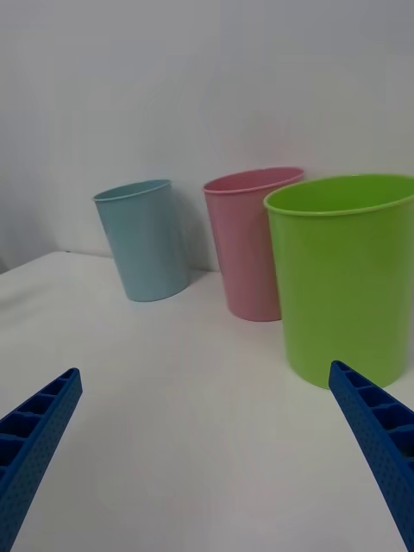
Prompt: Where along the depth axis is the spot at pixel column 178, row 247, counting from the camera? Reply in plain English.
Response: Measured from the camera, the spot at pixel column 178, row 247 is 27.0 in away.

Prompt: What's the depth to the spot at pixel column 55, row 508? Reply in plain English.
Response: The spot at pixel column 55, row 508 appears at a camera distance of 13.2 in.

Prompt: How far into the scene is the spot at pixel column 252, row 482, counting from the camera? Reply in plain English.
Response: The spot at pixel column 252, row 482 sits 12.8 in from the camera.

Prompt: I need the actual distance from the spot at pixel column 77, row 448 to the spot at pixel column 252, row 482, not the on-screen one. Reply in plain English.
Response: The estimated distance from the spot at pixel column 252, row 482 to the spot at pixel column 77, row 448 is 8.1 in.

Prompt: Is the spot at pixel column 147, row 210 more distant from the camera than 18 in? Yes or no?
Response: Yes

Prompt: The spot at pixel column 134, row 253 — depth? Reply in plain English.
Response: The spot at pixel column 134, row 253 sits 25.1 in from the camera.

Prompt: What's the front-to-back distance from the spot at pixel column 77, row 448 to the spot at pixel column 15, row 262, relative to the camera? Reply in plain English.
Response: The distance from the camera to the spot at pixel column 15, row 262 minus the distance to the spot at pixel column 77, row 448 comes out to 38.4 in.

